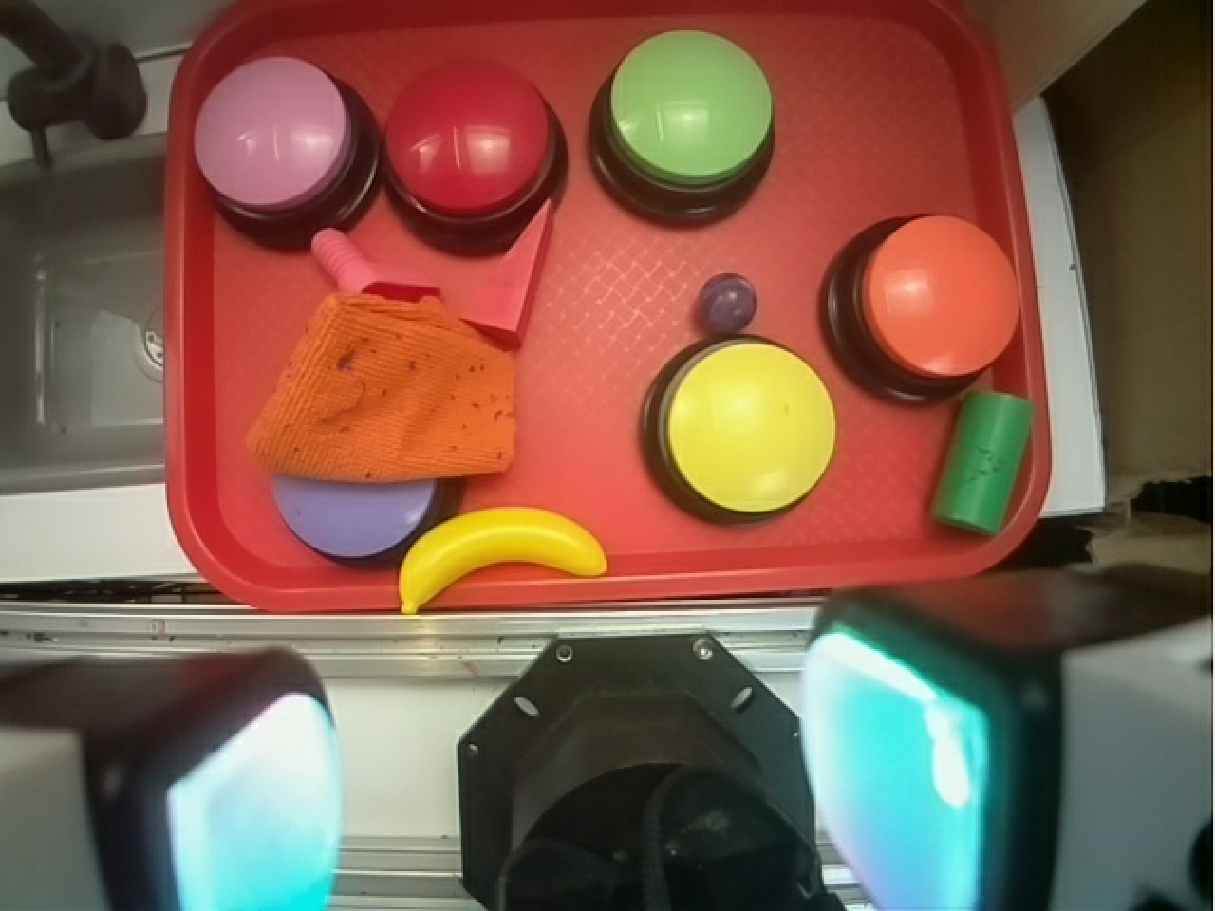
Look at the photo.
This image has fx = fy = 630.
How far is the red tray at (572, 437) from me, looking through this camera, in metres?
0.290
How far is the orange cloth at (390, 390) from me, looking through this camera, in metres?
0.225
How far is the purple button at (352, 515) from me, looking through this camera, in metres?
0.260
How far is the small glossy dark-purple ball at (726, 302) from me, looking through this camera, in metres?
0.268
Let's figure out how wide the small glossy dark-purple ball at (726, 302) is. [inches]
1.0
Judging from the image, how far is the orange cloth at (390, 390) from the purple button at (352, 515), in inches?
2.6
